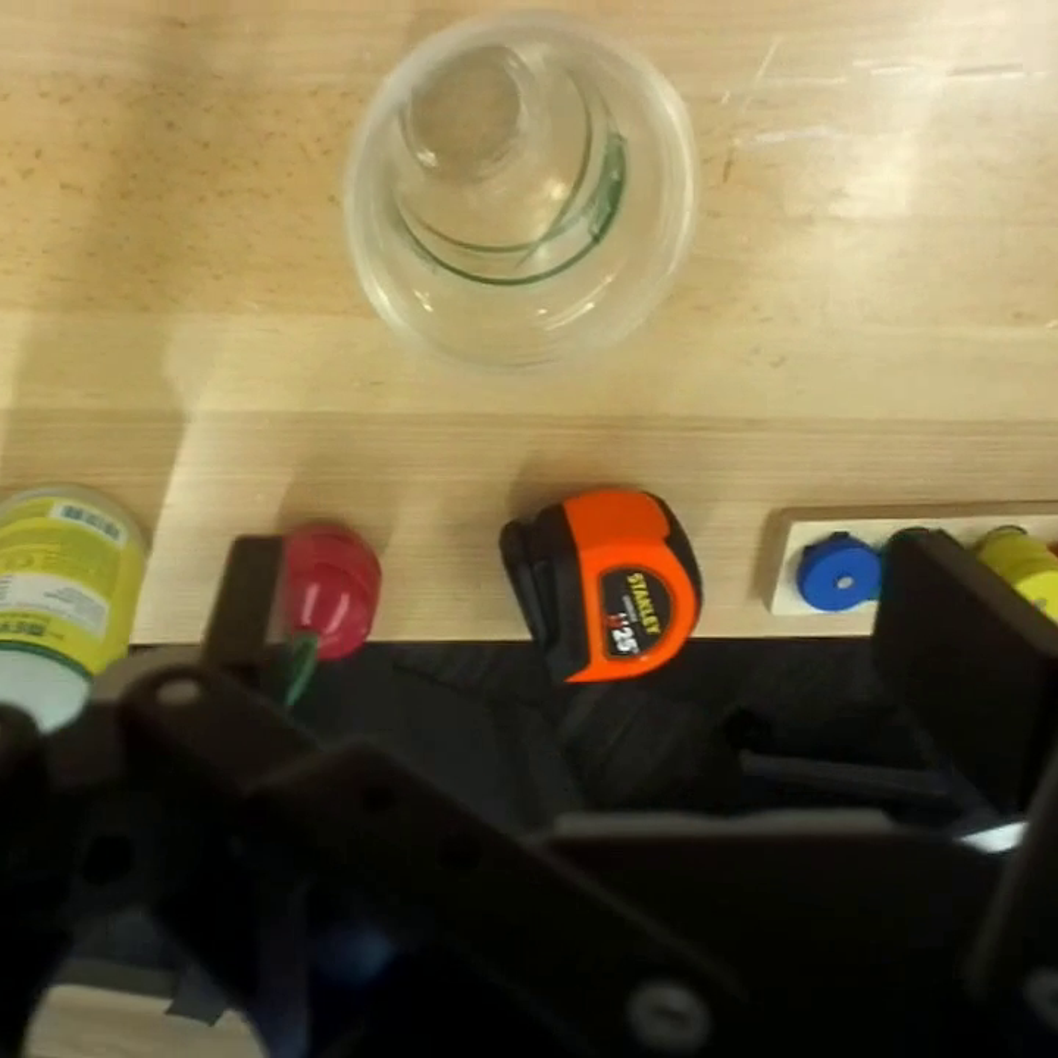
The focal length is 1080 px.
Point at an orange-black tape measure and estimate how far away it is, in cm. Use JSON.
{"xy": [625, 587], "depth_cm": 44.9}
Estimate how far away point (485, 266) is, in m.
0.419
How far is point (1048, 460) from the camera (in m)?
0.495
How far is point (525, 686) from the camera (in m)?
1.664
